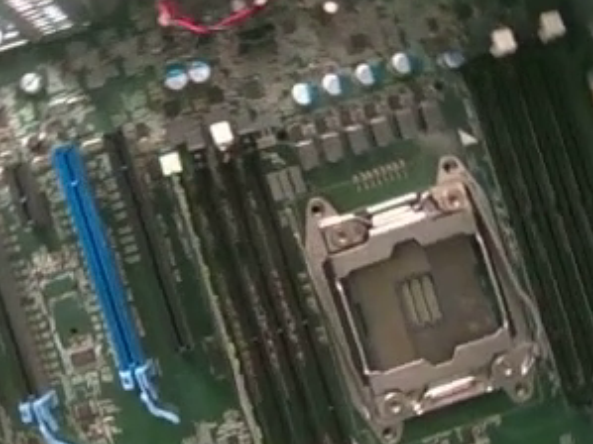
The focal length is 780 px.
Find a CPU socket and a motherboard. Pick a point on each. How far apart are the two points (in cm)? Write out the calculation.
CPU socket: at (425, 302), depth ~ 31.2 cm
Motherboard: at (139, 258), depth ~ 31.1 cm
Gap in the image plane ~ 11.5 cm
Depth gap = 31.2 - 31.1 = 0.1 cm
Distance = sqrt(gap in the image plane**2 + depth gap**2) = sqrt(11.5**2 + 0.1**2) = 11.5 cm
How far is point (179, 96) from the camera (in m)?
0.313
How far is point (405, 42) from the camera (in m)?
0.314
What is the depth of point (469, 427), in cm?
31.3
